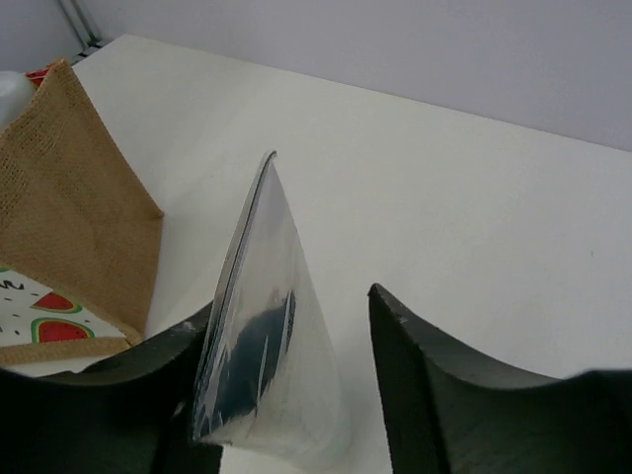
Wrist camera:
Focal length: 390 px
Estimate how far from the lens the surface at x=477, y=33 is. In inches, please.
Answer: 14.1 inches.
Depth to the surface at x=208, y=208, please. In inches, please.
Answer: 14.5 inches.
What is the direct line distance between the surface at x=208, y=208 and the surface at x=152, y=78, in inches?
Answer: 10.8 inches.
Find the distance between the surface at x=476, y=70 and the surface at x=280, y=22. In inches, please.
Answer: 9.1 inches.
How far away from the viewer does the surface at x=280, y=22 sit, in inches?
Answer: 17.9 inches.
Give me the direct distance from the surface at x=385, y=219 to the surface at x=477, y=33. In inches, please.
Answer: 7.8 inches.
